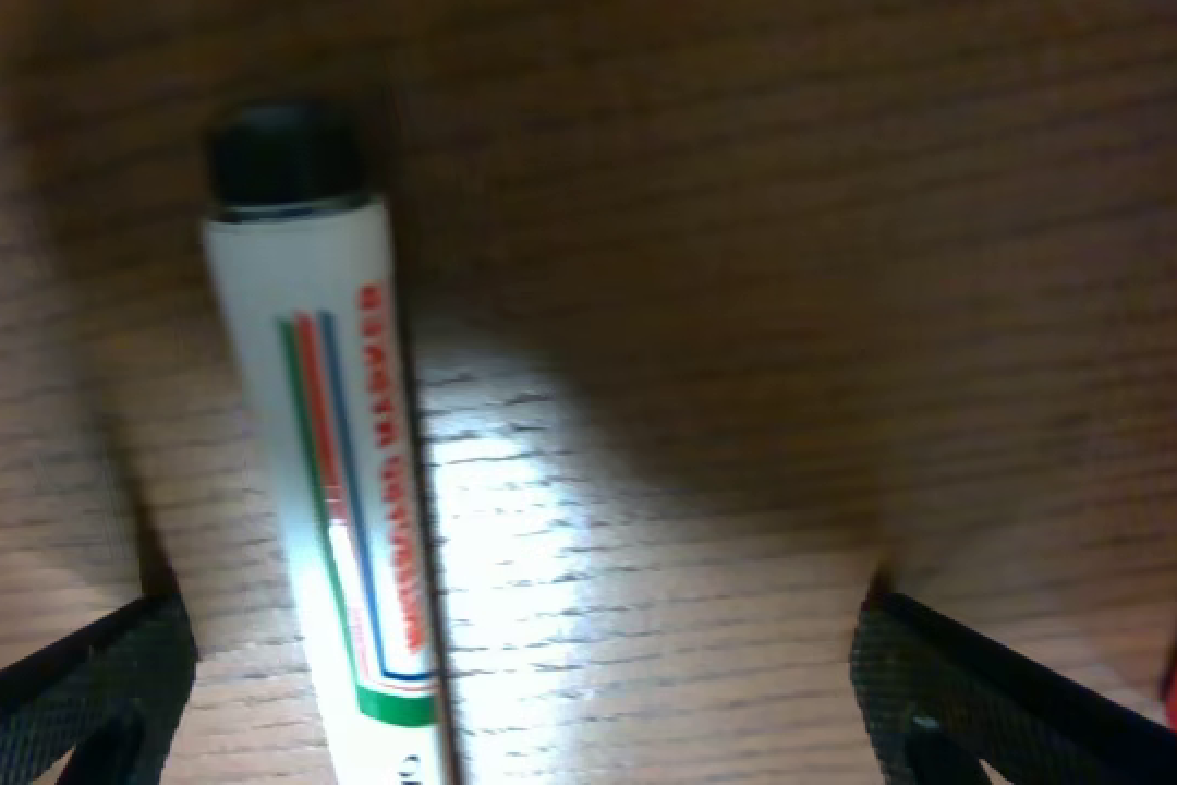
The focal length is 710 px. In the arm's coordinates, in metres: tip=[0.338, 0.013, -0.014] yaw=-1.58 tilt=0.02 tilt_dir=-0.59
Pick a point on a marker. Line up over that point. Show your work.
Marker: pixel (299, 221)
Where the gripper would land: (513, 639)
Error right in the image ≈ -0.019 m
Error up in the image ≈ 0.059 m
Image right, in the arm's axes = (cos(yaw), sin(yaw)) = (cos(-1.58), sin(-1.58)) = (-0.009, -1.000)
Image up, in the arm's axes = (-sin(yaw), cos(yaw)) = (1.000, -0.009)
Move = error right × image right + error up × image up = -0.019 × (-0.009, -1.000) + 0.059 × (1.000, -0.009) = (0.059, 0.018) m
Goal = tip + move = (0.338, 0.013) + (0.059, 0.018) = (0.397, 0.031) m
Distance to move = √(0.059² + 0.018²) = 0.062 m
Already lined up (within 0.02 m)? 0.062 ≥ 0.02, so no
